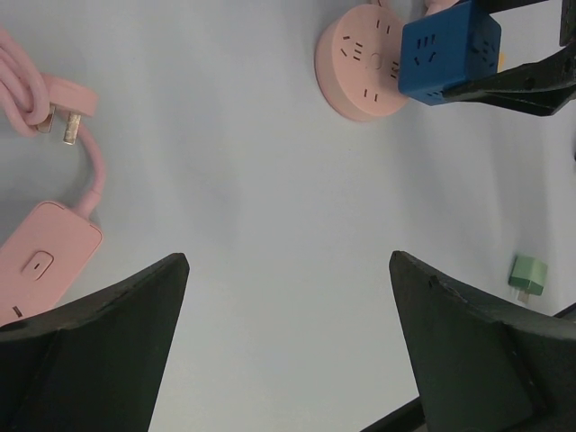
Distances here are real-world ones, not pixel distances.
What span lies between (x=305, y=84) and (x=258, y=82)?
0.05 m

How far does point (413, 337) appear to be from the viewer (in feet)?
0.40

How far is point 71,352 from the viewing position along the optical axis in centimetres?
7.2

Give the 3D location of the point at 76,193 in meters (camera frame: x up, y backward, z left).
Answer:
(0.018, -0.245, 0.151)

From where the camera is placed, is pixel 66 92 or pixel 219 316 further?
pixel 219 316

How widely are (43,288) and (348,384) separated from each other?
0.29m

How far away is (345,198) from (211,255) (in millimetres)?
142

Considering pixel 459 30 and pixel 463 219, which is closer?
pixel 459 30

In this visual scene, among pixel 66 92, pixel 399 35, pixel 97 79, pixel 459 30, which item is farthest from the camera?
pixel 399 35

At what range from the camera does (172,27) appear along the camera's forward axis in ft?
0.88

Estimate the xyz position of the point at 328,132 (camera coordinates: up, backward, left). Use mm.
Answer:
(83, -338, -36)

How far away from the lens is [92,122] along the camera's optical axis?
24.8cm

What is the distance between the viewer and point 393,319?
390 mm

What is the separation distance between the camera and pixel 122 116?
25.6 centimetres

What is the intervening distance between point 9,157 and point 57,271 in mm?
82

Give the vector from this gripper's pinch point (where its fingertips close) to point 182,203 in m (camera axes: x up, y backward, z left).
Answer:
(0.029, -0.130, 0.085)

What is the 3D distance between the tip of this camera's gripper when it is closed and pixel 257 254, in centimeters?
16.5

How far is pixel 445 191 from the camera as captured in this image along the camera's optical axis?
0.42m

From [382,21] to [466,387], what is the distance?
335 millimetres

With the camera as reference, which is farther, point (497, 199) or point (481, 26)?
point (497, 199)

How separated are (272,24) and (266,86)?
0.05 m

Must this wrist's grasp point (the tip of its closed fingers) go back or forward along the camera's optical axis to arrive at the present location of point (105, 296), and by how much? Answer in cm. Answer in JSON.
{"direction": "back", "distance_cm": 5.3}

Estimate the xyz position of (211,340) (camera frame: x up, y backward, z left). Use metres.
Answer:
(-0.103, -0.296, 0.068)

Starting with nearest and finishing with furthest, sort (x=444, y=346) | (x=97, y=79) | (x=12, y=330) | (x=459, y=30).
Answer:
(x=12, y=330), (x=444, y=346), (x=97, y=79), (x=459, y=30)

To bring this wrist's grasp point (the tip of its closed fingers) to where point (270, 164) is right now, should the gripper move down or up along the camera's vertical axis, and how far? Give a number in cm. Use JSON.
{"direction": "up", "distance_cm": 6.6}

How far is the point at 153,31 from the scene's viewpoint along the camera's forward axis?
10.33 inches

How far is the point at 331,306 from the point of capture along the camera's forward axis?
351mm
